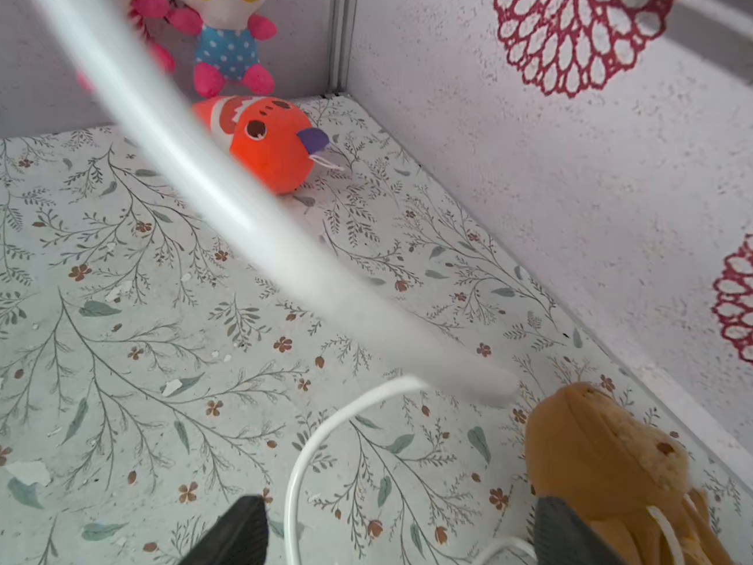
1. Drawing a vertical line through the brown plush toy, how many of the orange plush fish and the brown plush toy lie strictly to its right in the picture: none or one?
none
2. True or false: from the camera, it is false that the orange plush fish is right of the brown plush toy?
true
3. In top-left-origin pixel coordinates, is the y of the brown plush toy minus the y of the orange plush fish positive or negative?
positive
